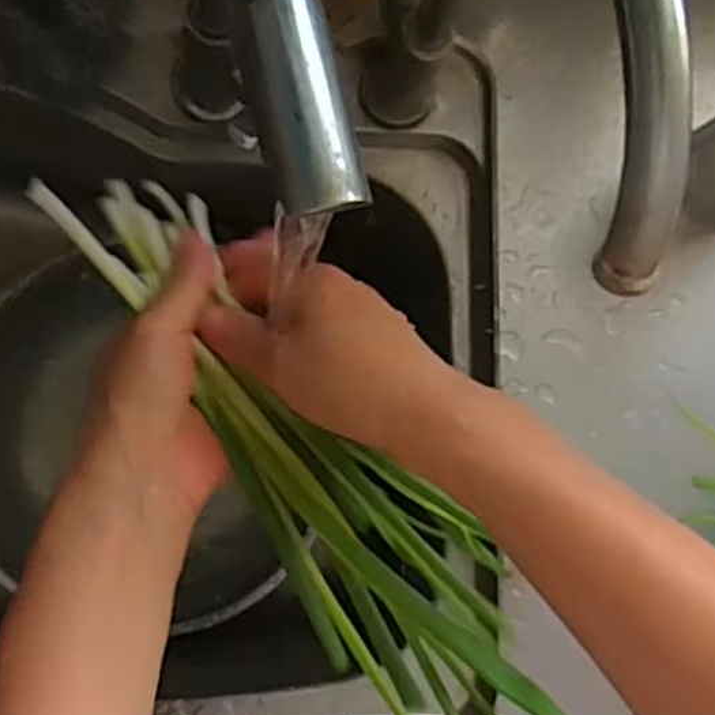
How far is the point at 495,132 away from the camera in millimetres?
509

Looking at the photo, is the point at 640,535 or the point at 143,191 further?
the point at 143,191

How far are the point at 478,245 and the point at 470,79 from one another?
9.2 cm

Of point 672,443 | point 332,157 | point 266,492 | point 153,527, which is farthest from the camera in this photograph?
point 672,443

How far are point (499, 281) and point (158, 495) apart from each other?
246 millimetres

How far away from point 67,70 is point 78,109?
0.069ft

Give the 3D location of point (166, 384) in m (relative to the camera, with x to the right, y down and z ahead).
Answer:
(-0.078, 0.011, 0.355)

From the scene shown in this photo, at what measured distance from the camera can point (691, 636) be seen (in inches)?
10.49

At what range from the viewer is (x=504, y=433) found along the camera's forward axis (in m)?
0.311

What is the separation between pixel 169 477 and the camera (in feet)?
1.126

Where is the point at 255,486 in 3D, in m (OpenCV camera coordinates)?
(-0.046, 0.058, 0.391)

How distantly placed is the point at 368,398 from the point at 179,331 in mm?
95

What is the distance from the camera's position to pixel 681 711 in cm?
27.0

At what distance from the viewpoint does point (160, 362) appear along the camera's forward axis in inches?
14.06

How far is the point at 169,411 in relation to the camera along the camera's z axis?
35.2 cm

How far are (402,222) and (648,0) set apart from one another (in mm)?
287

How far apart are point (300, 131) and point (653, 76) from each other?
9.8 centimetres

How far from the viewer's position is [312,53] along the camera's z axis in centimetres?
26.3

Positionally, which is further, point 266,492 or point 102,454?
point 266,492

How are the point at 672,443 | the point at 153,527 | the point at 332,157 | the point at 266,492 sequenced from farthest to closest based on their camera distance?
the point at 672,443 → the point at 266,492 → the point at 153,527 → the point at 332,157

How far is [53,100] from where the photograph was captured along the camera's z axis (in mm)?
463

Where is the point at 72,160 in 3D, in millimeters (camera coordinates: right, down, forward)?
(-191, -133, 582)

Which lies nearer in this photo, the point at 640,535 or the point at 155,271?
the point at 640,535
